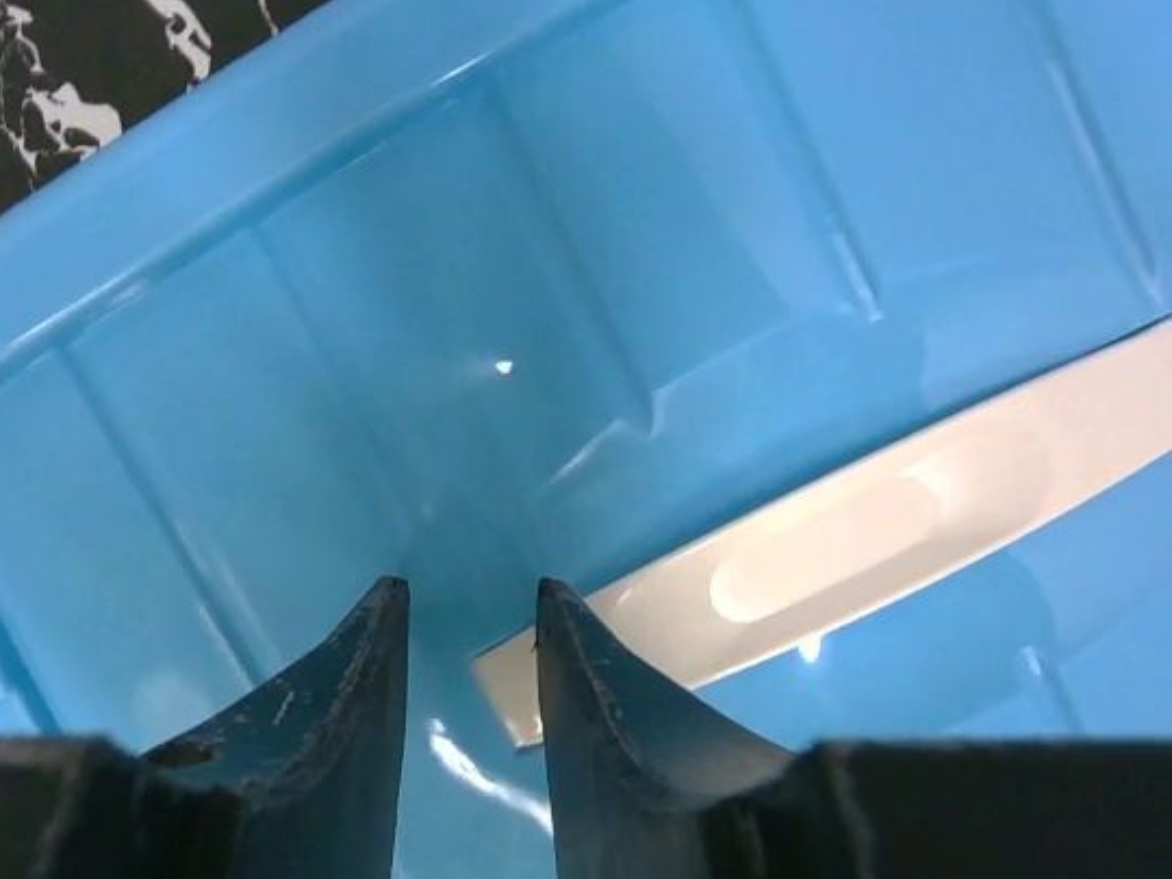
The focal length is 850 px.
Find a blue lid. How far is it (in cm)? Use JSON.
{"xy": [528, 268], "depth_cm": 14.3}
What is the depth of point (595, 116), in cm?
13.6
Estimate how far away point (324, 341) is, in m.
0.146
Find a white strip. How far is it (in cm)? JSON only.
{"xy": [923, 506], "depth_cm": 14.6}
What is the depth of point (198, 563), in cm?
15.4
